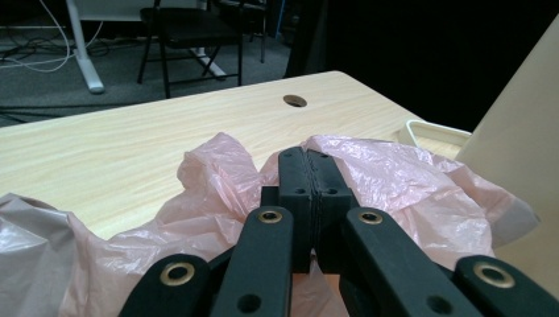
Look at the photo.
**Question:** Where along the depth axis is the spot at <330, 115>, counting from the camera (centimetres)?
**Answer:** 56.7 centimetres

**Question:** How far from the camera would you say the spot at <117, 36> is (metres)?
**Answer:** 2.000 metres

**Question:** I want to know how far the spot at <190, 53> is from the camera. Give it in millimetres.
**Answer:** 2062 millimetres

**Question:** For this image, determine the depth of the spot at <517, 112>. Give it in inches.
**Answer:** 6.7 inches

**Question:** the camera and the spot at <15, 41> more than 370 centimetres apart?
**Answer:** No

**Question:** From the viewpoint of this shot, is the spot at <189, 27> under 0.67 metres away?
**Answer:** No

